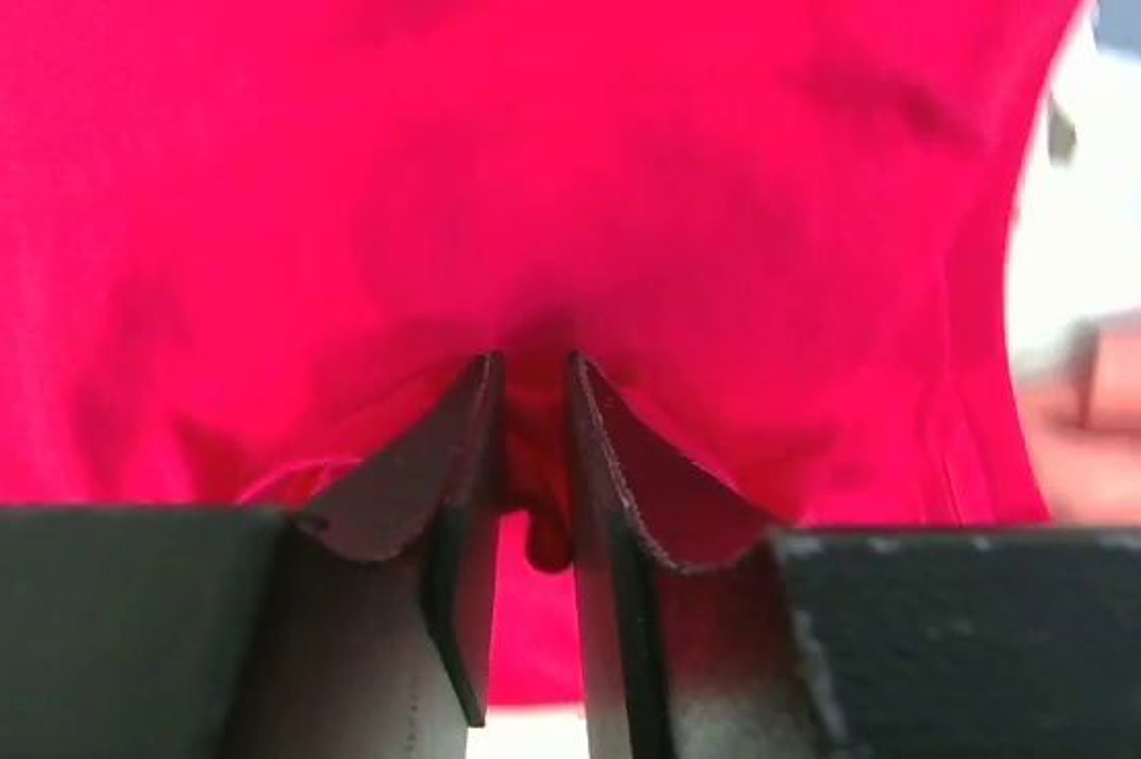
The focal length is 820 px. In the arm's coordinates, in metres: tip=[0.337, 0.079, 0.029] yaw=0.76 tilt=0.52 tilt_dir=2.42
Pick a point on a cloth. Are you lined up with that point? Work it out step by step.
Cloth: pixel (289, 93)
Spot straight below the gripper: (532, 360)
Error right in the picture ≈ -0.040 m
Error up in the picture ≈ 0.051 m
Picture right, in the arm's axes = (cos(yaw), sin(yaw)) = (cos(0.76), sin(0.76)) = (0.725, 0.689)
Picture up, in the arm's axes = (-sin(yaw), cos(yaw)) = (-0.689, 0.725)
Move = error right × picture right + error up × picture up = -0.040 × (0.725, 0.689) + 0.051 × (-0.689, 0.725) = (-0.064, 0.009) m
New position = tip + move = (0.337, 0.079) + (-0.064, 0.009) = (0.273, 0.088) m
Length of the move = √((-0.064)² + 0.009²) = 0.065 m
Lined up (within 0.02 m)? 0.065 ≥ 0.02, so no
